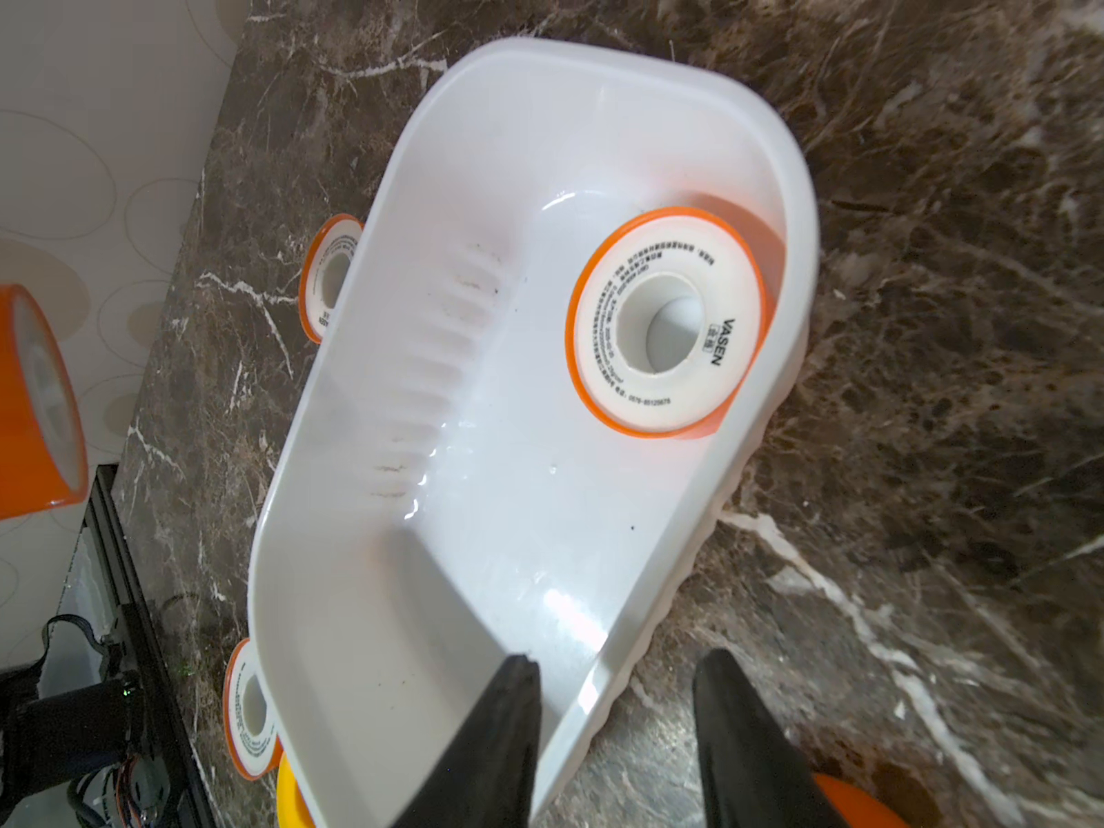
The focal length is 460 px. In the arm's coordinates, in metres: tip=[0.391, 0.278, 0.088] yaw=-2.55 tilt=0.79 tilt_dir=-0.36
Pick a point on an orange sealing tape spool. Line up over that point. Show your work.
Orange sealing tape spool: pixel (671, 300)
Spot straight below the gripper: (728, 602)
Error right in the picture ~ -0.009 m
Error up in the picture ~ 0.094 m
Picture right, in the arm's axes = (cos(yaw), sin(yaw)) = (cos(-2.55), sin(-2.55)) = (-0.830, -0.558)
Picture up, in the arm's axes = (-sin(yaw), cos(yaw)) = (0.558, -0.830)
Move = error right * picture right + error up * picture up = -0.009 * (-0.830, -0.558) + 0.094 * (0.558, -0.830) = (0.060, -0.073) m
Target = tip + move = (0.391, 0.278) + (0.060, -0.073) = (0.451, 0.205) m
Length of the move = sqrt(0.060**2 + (-0.073)**2) = 0.094 m
Lined up already (within 0.02 m)? 0.094 >= 0.02, so no
